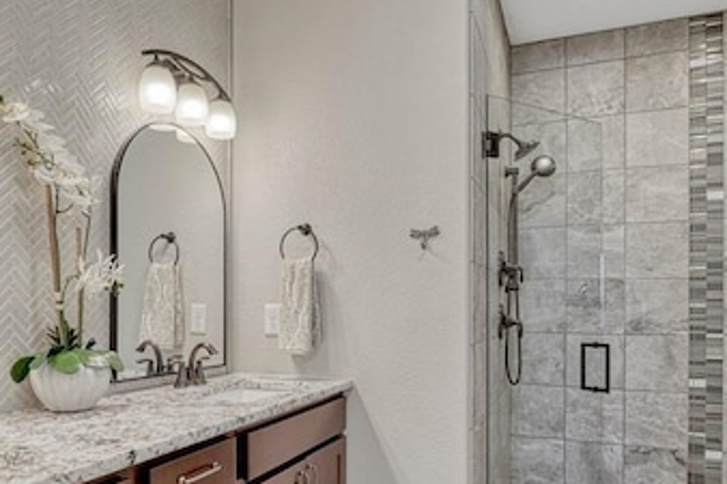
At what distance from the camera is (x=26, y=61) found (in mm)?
1733

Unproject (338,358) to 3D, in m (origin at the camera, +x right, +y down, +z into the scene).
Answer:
(-0.10, 0.47, 2.39)

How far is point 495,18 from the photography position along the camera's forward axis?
3168mm

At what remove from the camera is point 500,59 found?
3.34 metres

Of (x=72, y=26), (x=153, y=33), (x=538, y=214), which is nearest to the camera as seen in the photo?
(x=72, y=26)

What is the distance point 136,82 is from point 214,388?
1137 millimetres

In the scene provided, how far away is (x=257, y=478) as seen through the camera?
166 cm

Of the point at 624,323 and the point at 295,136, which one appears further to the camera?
the point at 624,323

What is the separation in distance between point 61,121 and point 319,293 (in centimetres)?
111

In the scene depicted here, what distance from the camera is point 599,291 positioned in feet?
10.3

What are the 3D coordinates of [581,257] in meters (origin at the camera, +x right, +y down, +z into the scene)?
(1.08, 0.09, 3.09)

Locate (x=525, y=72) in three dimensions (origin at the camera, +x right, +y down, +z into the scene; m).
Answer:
(0.95, -0.98, 3.78)

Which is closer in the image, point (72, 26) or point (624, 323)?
point (72, 26)

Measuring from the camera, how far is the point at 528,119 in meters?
2.95

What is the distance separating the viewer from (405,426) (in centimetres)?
226

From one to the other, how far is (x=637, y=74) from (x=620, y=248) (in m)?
0.97

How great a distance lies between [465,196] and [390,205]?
0.29 metres

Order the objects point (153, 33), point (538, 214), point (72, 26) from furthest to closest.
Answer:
point (538, 214)
point (153, 33)
point (72, 26)

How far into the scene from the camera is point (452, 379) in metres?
2.21

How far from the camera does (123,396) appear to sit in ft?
6.33

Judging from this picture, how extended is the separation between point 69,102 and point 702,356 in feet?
10.4

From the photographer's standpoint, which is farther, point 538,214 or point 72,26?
point 538,214

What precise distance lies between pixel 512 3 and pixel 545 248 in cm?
129
